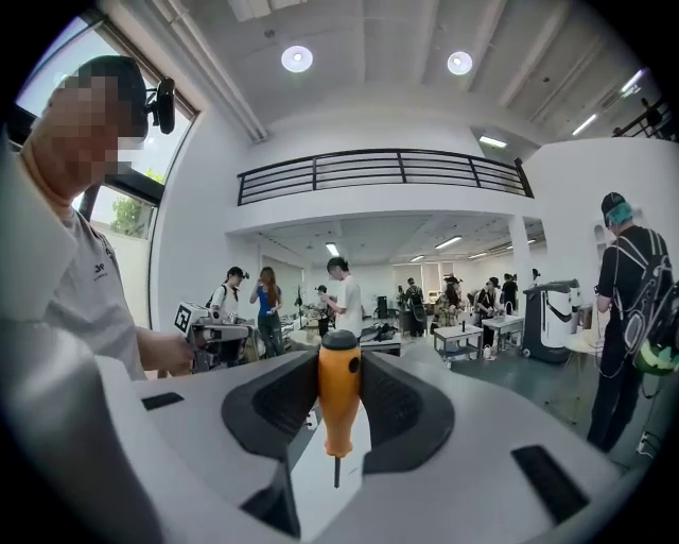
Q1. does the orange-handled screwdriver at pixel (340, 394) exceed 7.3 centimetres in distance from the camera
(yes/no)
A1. Yes

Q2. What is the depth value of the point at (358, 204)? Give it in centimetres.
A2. 222.9 centimetres

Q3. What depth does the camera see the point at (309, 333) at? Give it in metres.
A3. 4.500 metres

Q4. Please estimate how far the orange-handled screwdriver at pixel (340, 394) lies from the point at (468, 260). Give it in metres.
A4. 7.389 metres

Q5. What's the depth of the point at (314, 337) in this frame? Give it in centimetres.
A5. 424.6 centimetres

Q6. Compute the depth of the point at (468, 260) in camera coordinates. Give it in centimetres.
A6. 543.0 centimetres

